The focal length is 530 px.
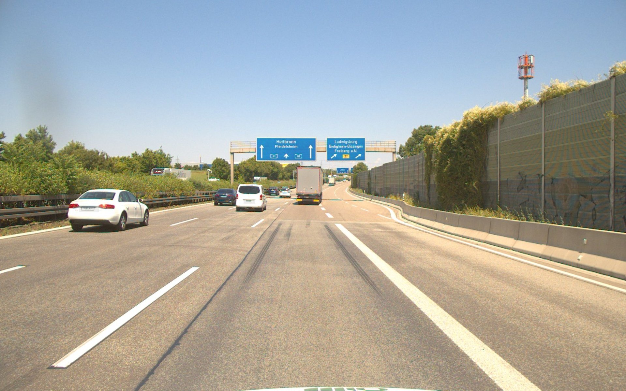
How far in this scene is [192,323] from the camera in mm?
6145

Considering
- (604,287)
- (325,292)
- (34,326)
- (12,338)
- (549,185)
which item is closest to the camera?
(12,338)

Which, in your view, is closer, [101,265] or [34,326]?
[34,326]

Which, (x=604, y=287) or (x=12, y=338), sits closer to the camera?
(x=12, y=338)

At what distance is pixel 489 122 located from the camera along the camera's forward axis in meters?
23.1

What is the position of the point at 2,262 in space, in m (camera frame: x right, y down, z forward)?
(-6.71, 1.43, 11.19)

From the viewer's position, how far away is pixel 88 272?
9.85 meters

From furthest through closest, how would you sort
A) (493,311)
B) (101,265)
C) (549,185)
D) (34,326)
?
1. (549,185)
2. (101,265)
3. (493,311)
4. (34,326)

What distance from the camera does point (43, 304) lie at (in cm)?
706

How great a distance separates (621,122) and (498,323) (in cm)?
1003

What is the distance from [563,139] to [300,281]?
461 inches

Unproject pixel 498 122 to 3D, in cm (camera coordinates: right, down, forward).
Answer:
(761, -283, 2222)

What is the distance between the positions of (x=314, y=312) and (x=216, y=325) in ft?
4.42

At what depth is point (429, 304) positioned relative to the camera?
7308 mm

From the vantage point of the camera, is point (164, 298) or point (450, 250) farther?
point (450, 250)

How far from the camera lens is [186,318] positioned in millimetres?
6339

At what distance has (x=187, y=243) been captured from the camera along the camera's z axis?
1530 cm

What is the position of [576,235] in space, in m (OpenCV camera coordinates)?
(6.06, 0.96, 12.35)

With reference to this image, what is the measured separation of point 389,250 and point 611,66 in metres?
7.62

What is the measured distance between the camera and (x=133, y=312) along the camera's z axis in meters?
6.57

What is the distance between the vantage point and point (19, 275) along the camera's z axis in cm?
931

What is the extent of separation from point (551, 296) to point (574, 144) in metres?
9.64

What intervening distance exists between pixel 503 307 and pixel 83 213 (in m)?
13.3
